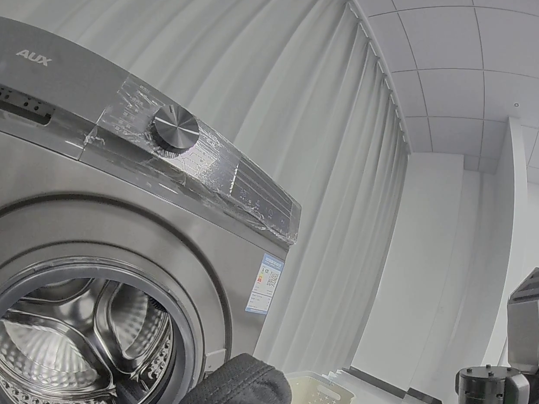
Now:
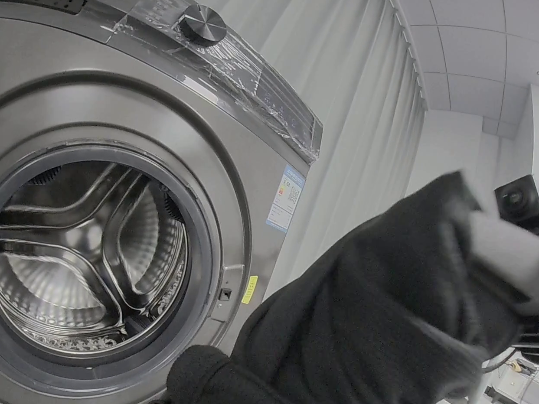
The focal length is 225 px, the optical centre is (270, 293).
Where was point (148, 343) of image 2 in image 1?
out of view
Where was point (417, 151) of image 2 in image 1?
[402, 194]
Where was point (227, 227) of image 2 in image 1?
[208, 318]
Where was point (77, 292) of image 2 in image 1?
[70, 357]
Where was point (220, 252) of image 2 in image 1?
[201, 342]
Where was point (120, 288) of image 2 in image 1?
[111, 354]
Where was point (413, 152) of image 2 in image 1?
[398, 197]
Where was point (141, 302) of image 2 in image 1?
[131, 366]
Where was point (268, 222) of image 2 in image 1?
[247, 309]
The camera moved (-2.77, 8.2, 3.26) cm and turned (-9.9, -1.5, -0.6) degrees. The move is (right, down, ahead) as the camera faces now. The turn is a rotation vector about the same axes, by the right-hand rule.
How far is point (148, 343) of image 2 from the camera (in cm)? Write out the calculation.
In image 1: out of view, so can't triangulate
Depth by eye ≈ 37.4 cm
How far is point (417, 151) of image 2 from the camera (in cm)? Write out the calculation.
In image 1: (402, 194)
Lens distortion: too large to triangulate
Depth by eye ≈ 206.2 cm
